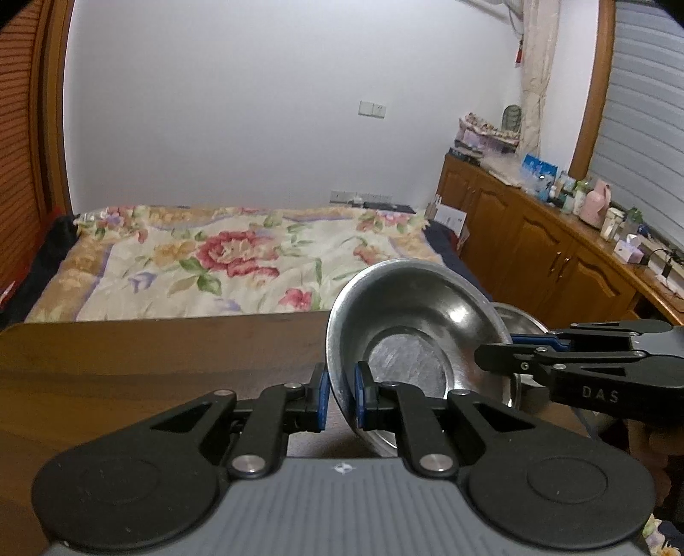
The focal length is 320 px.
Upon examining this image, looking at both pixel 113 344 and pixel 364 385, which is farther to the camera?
pixel 113 344

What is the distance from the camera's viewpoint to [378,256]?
1.040 m

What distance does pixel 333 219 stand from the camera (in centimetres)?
119.2

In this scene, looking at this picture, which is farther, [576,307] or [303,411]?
[576,307]

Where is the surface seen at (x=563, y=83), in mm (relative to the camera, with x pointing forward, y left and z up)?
(1255, -1308, 1298)

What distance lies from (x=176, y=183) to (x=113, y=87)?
76.5cm

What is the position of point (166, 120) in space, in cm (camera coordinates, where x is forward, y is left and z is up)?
(137.1, 100.4, 99.2)

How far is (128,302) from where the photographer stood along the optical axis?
66.0cm

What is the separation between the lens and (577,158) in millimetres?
1315

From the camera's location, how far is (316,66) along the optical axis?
143.0cm

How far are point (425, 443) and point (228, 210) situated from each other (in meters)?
1.223

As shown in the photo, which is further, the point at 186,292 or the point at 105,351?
the point at 186,292

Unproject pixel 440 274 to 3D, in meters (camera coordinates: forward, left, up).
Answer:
(0.212, -0.064, 0.016)

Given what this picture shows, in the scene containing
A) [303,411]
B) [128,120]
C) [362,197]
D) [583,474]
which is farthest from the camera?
[362,197]

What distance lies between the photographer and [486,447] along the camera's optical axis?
6.3 centimetres

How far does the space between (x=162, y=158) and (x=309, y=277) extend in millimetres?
1357

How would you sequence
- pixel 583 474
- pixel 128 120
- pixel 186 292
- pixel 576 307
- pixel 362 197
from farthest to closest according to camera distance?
1. pixel 362 197
2. pixel 128 120
3. pixel 576 307
4. pixel 186 292
5. pixel 583 474

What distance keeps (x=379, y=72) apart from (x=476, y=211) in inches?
39.46

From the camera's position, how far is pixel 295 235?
1.070 meters

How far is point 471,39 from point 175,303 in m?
2.212

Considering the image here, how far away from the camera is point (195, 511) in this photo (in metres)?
0.042

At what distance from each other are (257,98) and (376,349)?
1766mm

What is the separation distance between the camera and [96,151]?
1.306 metres
